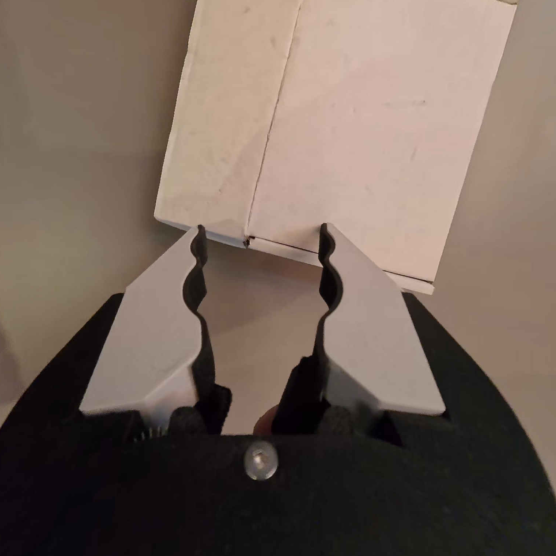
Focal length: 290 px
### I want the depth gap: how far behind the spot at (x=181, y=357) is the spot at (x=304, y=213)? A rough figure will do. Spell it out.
eight centimetres

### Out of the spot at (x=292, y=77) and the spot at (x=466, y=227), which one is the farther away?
the spot at (x=466, y=227)

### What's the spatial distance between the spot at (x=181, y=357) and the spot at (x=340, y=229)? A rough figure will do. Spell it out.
eleven centimetres

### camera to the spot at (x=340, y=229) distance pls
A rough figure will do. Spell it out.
fifteen centimetres

